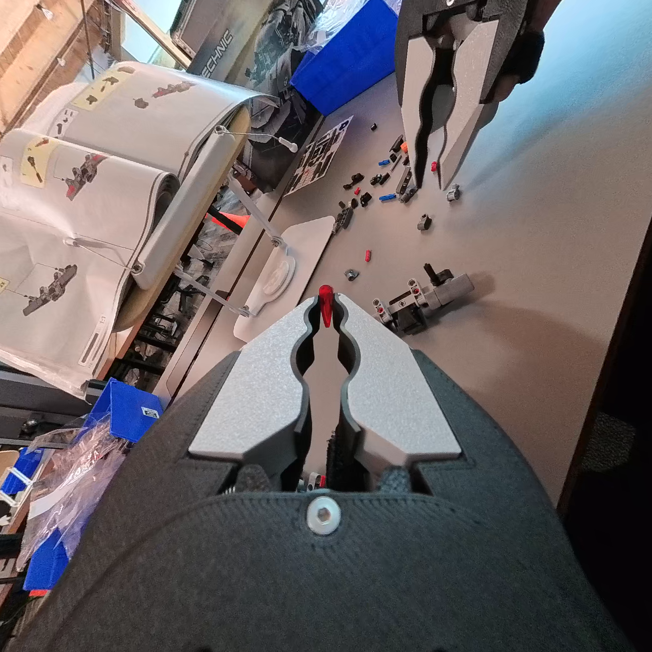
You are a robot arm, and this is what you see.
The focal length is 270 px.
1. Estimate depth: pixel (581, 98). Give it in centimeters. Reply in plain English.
The estimated depth of pixel (581, 98) from the camera is 21.4 centimeters.
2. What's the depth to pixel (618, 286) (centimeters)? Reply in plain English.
From the viewpoint of this photo, pixel (618, 286) is 15.1 centimeters away.
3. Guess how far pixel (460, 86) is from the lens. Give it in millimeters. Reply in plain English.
Seen from the camera, pixel (460, 86) lies at a depth of 196 millimeters.
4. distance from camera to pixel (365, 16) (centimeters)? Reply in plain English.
Looking through the camera, pixel (365, 16) is about 42.0 centimeters away.
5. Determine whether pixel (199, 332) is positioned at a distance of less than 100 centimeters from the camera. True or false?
True
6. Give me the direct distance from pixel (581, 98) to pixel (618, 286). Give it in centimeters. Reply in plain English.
Measured in 3D, the distance from pixel (581, 98) to pixel (618, 286) is 17.3 centimeters.
